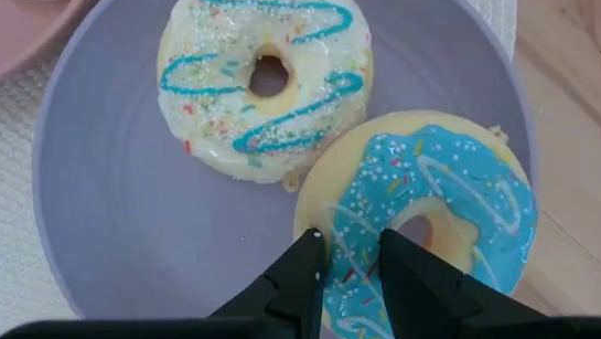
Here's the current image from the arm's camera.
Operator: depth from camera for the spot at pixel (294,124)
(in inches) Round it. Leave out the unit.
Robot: 5
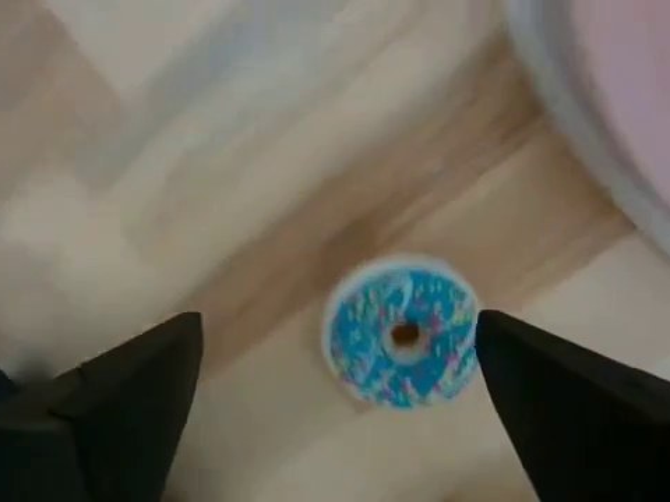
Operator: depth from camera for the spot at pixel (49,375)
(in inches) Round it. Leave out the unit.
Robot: 6
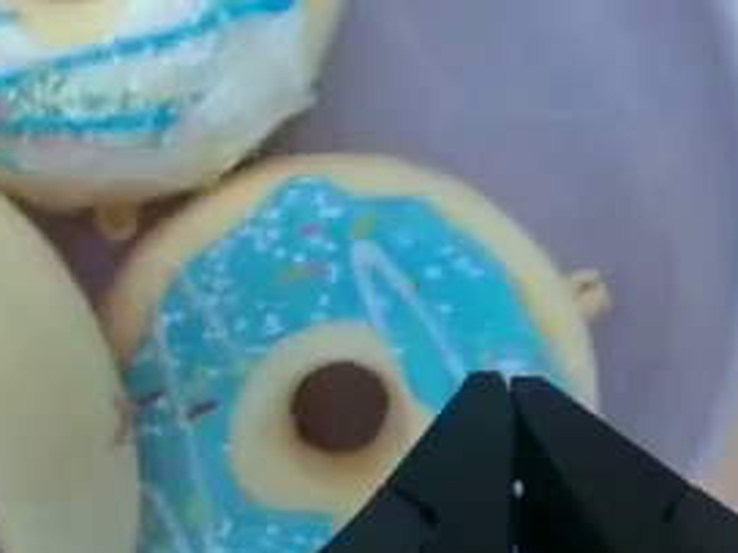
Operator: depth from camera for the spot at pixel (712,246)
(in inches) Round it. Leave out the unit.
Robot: 5
